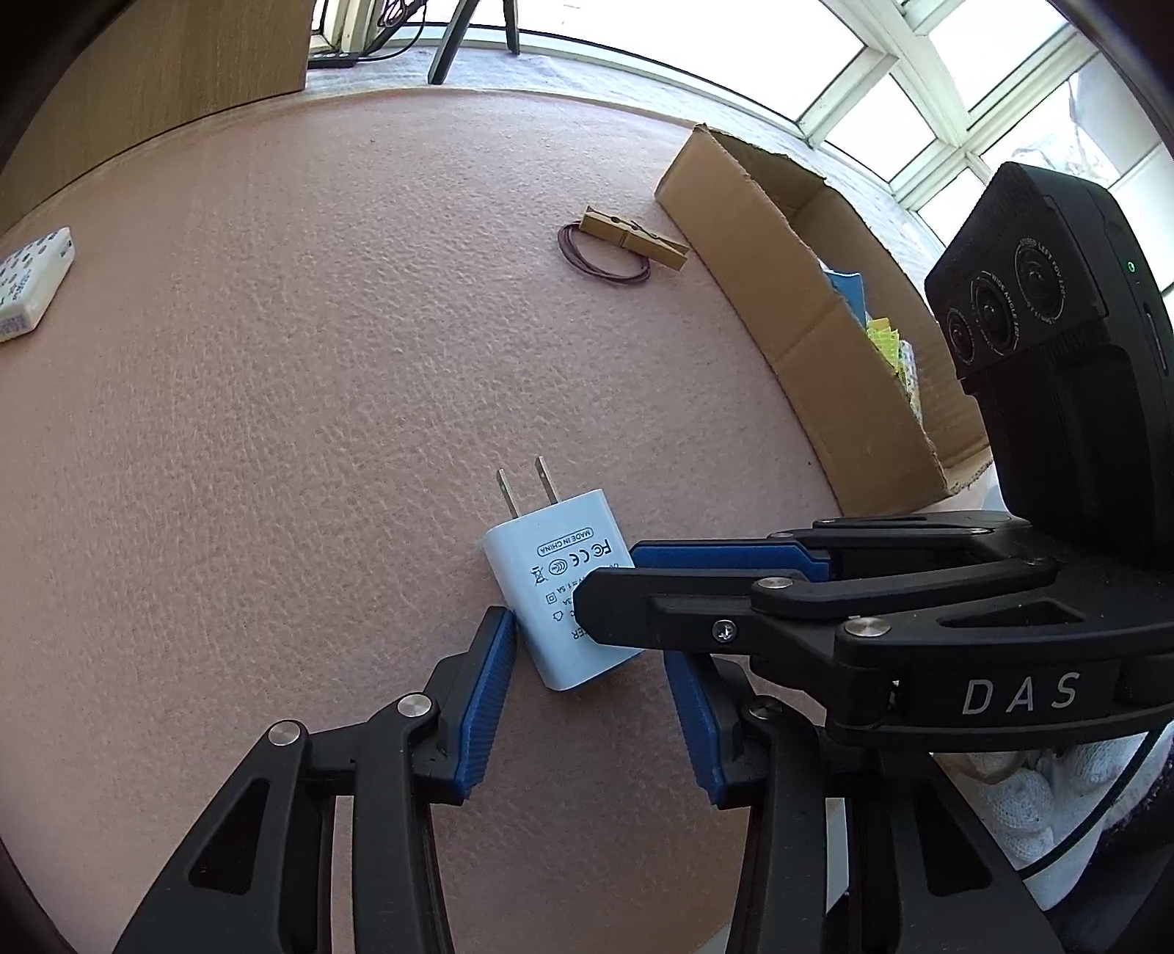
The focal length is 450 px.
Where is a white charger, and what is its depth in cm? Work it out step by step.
Pixel: (540, 555)
Opposite edges: (503, 592), (623, 541)
Apparent size = sqrt((623 - 503)^2 + (592 - 541)^2) = 130 px
True size ≈ 3.5 cm
Distance = focal length * true size / apparent size = 450 * 3.5 / 130 = 12.1 cm
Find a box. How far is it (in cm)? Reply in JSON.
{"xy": [756, 216], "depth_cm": 19.5}
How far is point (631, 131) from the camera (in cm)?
30.0
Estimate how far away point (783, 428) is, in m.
0.215
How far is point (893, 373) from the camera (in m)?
0.162
